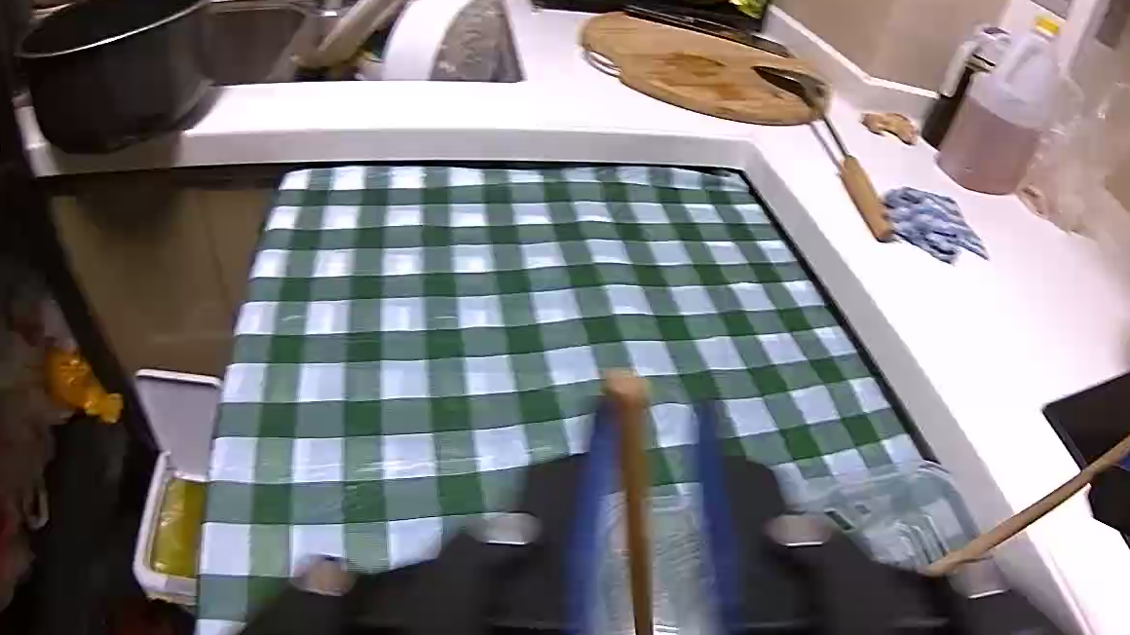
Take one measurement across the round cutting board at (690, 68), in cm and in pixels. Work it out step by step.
Actual span ≈ 29.7 cm
Endpoints: (582, 38), (803, 101)
Span in pixels = √((803 - 582)² + (101 - 38)²) = 230 px
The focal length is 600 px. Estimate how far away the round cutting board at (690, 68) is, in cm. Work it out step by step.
Distance from the camera = focal length × actual span / span in pixels = 600 × 29.7 / 230 = 77.5 cm
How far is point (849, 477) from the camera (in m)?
0.39
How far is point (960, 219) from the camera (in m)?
0.58
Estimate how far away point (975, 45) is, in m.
0.68
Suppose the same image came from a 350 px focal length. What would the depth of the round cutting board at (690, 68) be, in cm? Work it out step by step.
Distance from the camera = focal length × actual span / span in pixels = 350 × 29.7 / 230 = 45.2 cm
